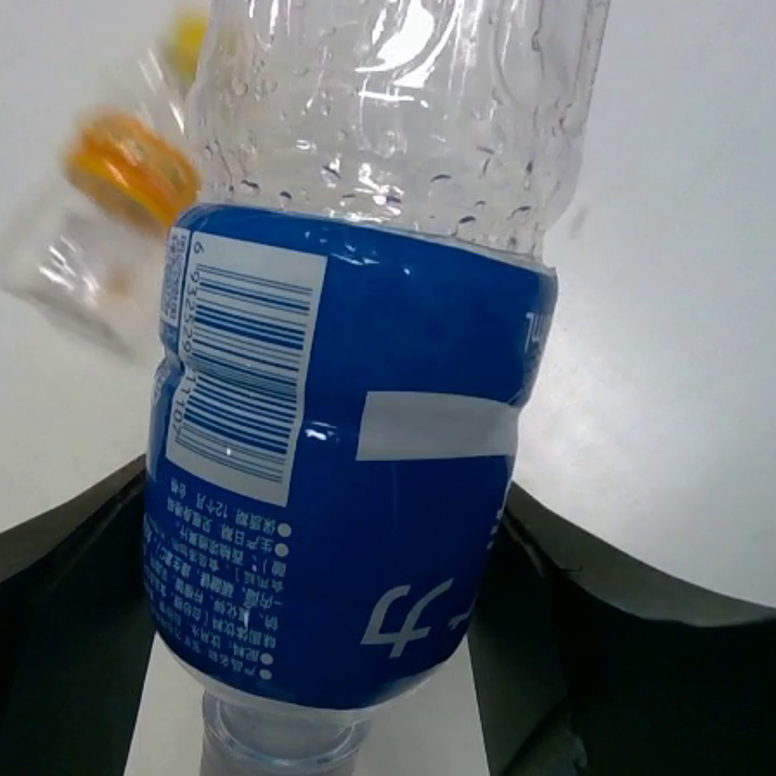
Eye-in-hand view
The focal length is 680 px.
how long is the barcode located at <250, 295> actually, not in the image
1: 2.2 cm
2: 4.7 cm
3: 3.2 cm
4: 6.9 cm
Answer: 3
